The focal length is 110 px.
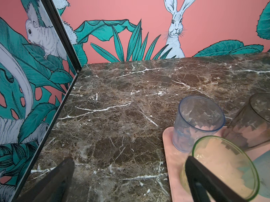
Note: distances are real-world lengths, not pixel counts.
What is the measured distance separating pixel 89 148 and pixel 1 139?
22.6 centimetres

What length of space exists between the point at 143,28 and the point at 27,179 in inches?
25.91

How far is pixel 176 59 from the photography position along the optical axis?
2.017 feet

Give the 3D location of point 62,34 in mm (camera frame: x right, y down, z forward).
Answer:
(-341, -296, 509)

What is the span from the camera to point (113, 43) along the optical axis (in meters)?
0.575

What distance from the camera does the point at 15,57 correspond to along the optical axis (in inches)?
12.61

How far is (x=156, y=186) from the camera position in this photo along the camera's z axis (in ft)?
0.931

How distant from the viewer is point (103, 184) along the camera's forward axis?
11.36 inches

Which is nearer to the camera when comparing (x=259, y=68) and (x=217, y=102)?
(x=217, y=102)

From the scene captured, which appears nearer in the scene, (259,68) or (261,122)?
(261,122)

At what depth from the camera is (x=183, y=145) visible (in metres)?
0.294

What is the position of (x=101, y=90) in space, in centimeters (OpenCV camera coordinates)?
(-15.1, -4.7, 50.0)

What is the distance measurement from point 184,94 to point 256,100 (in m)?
0.210

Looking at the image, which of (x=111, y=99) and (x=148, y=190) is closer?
(x=148, y=190)

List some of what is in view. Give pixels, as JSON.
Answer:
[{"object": "yellow-green glass", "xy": [224, 166]}]

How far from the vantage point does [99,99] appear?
0.466 metres

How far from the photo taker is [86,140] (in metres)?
0.361

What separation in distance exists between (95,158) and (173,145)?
225 mm
